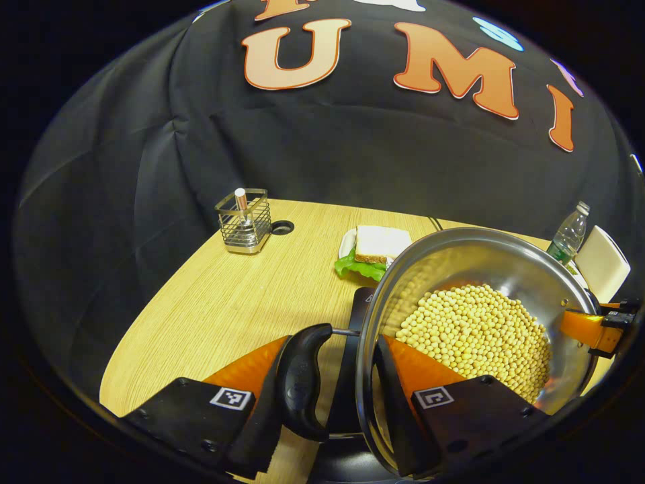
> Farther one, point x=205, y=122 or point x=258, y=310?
point x=205, y=122
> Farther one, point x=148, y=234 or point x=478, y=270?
point x=148, y=234
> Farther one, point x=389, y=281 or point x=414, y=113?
point x=414, y=113
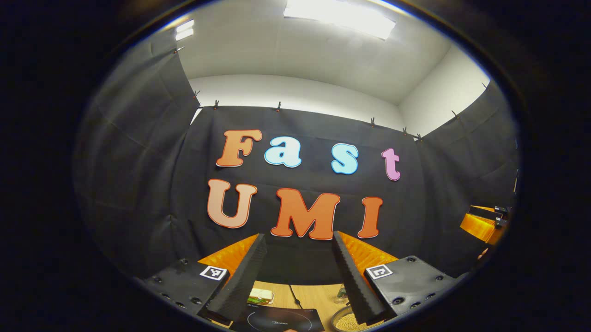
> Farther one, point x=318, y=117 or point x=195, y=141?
point x=318, y=117
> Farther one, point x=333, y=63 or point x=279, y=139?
point x=333, y=63
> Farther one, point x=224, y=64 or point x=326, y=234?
point x=224, y=64
